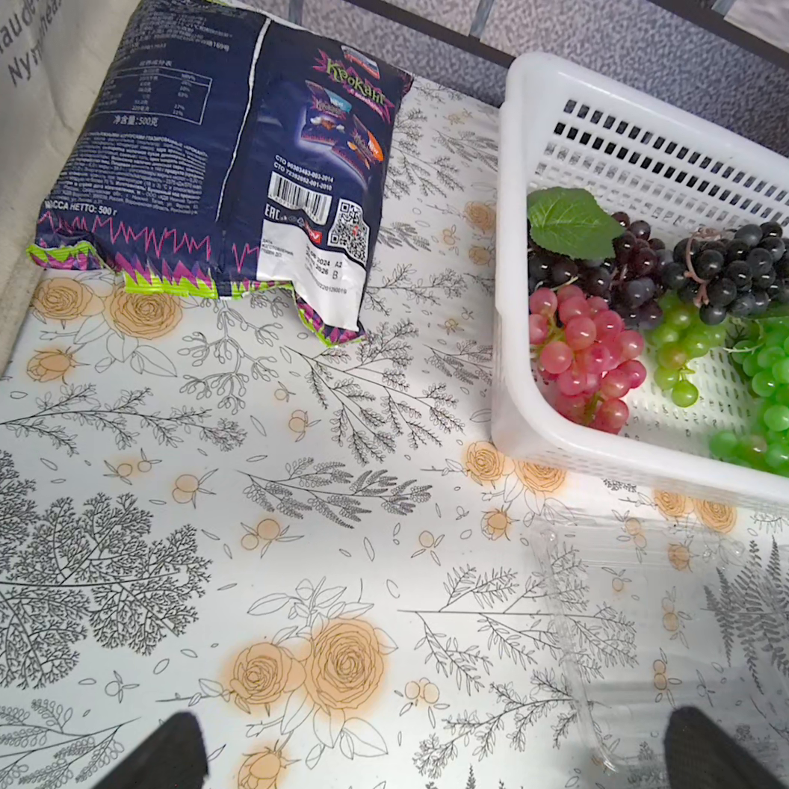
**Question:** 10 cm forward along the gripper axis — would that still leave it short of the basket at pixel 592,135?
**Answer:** Yes

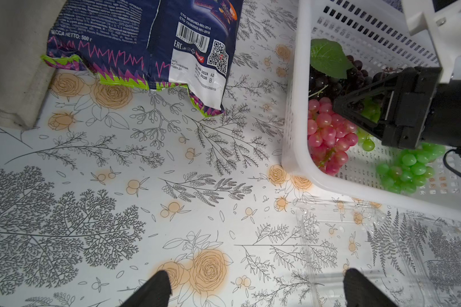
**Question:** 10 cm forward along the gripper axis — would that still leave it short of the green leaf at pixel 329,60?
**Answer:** Yes

